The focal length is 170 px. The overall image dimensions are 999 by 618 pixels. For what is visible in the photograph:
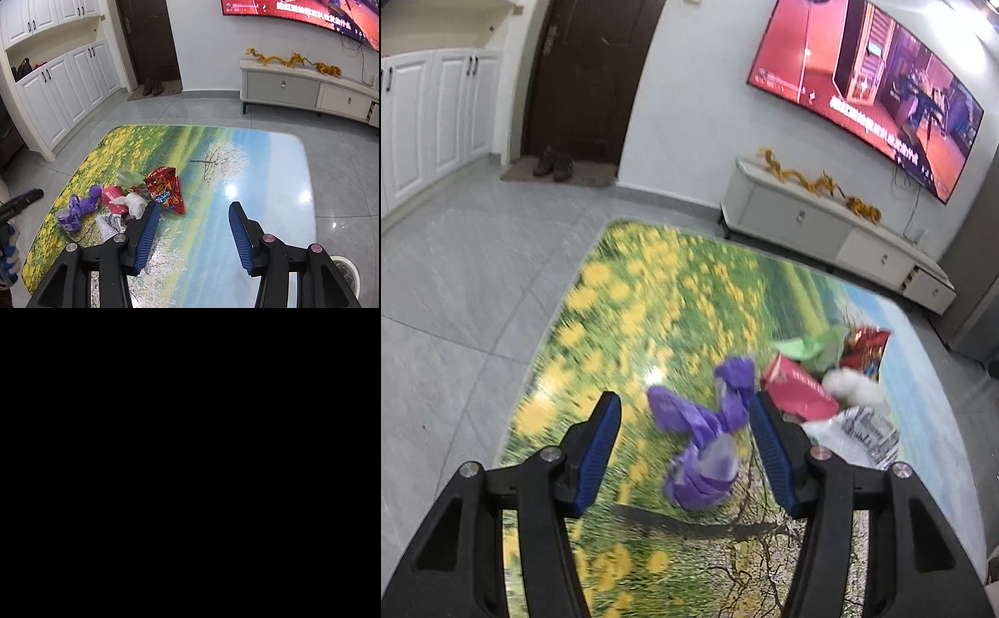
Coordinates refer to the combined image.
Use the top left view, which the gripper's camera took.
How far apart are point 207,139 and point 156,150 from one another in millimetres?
125

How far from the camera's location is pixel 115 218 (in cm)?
22.6

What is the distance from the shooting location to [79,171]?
1.342ft

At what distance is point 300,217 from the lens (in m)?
0.220

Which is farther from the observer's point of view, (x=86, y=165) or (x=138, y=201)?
(x=86, y=165)

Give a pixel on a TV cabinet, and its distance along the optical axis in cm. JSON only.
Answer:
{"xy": [313, 90], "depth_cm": 95.8}

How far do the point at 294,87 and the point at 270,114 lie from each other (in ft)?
1.061

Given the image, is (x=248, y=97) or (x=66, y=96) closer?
(x=248, y=97)

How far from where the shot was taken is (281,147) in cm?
34.3

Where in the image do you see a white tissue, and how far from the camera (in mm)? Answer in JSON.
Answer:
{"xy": [135, 204], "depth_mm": 244}

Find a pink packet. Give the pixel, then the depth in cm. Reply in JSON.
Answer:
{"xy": [113, 195], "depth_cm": 28.1}

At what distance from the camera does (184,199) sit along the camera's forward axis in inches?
11.56

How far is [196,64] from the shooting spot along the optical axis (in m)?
1.431

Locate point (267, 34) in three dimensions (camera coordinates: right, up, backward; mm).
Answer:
(623, 988, -1010)

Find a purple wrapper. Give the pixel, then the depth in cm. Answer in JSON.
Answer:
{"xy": [78, 210], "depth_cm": 27.6}

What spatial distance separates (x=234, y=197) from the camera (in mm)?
278

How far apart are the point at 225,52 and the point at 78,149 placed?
5.357 feet

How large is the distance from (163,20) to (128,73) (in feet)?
3.043

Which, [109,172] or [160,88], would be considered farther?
[160,88]

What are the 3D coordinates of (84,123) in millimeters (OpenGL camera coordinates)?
(-1286, 390, -1755)

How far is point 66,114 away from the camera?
4.847ft

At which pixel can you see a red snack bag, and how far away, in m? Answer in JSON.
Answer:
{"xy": [165, 189], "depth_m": 0.268}

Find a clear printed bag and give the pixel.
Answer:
[109,224]
